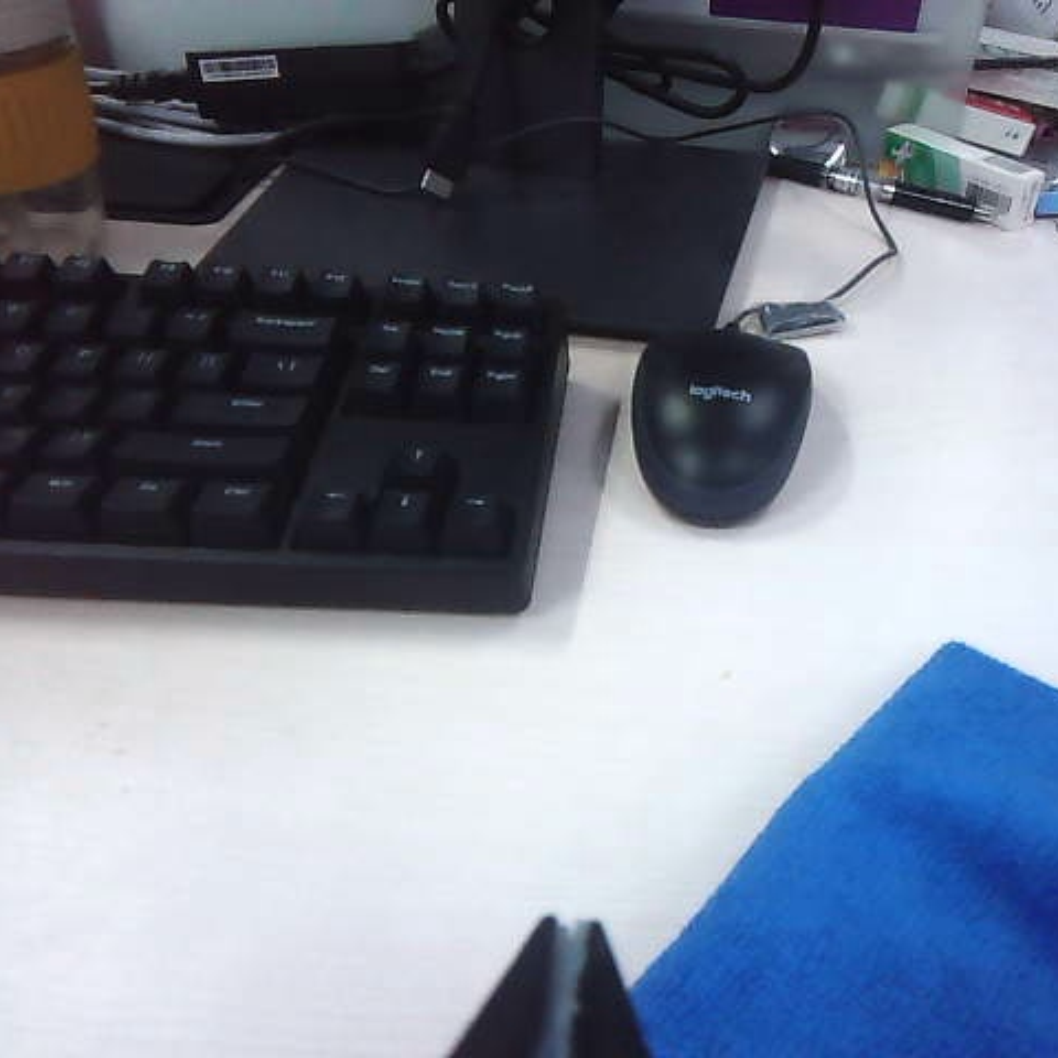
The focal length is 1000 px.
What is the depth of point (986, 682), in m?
0.255
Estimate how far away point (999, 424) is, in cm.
38.2
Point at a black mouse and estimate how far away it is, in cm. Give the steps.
Position in the image: (719, 395)
Edges: (634, 403), (797, 449)
Apparent span = sqrt((797 - 634)**2 + (449 - 403)**2) = 169 px
Real span ~ 5.6 cm
Distance from the camera = focal length * real span / apparent span = 1000 * 5.6 / 169 = 33.1 cm
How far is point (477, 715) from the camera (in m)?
0.261
